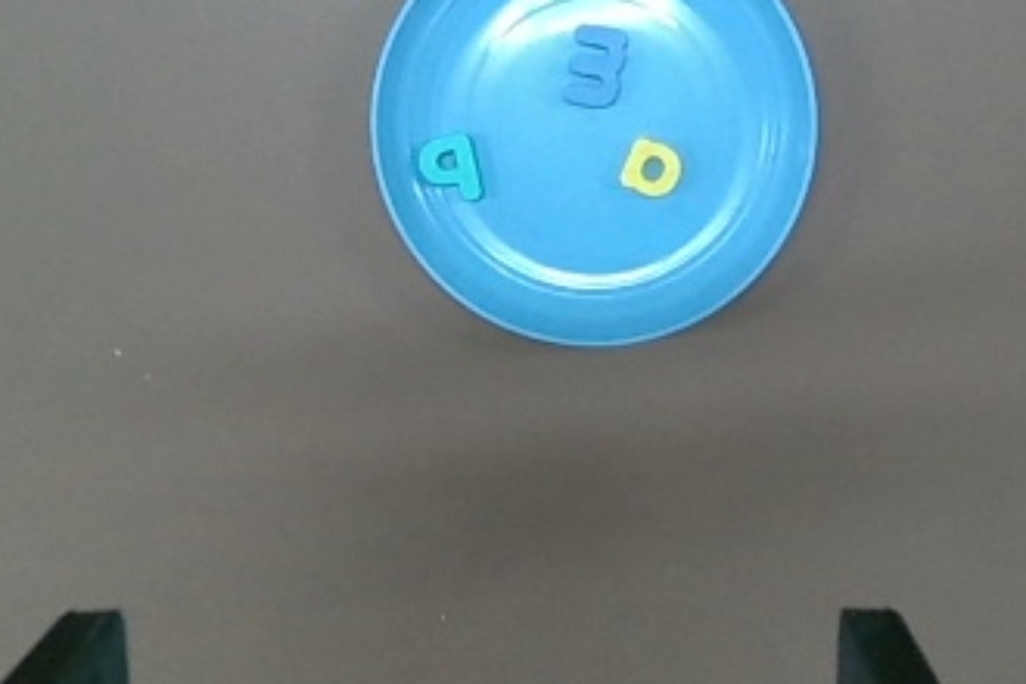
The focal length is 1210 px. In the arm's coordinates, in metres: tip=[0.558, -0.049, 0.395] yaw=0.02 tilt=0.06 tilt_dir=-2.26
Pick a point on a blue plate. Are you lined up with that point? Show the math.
Blue plate: at (719, 38)
Where the gripper would land: (572, 205)
Error right in the picture ≈ 0.069 m
Error up in the picture ≈ 0.075 m
Picture right, in the arm's axes = (cos(yaw), sin(yaw)) = (cos(0.02), sin(0.02)) = (1.000, 0.020)
Picture up, in the arm's axes = (-sin(yaw), cos(yaw)) = (-0.020, 1.000)
Move = error right × picture right + error up × picture up = 0.069 × (1.000, 0.020) + 0.075 × (-0.020, 1.000) = (0.068, 0.076) m
New position = tip + move = (0.558, -0.049) + (0.068, 0.076) = (0.626, 0.027) m
Length of the move = √(0.068² + 0.076²) = 0.102 m
Lined up (within 0.02 m)? 0.102 ≥ 0.02, so no
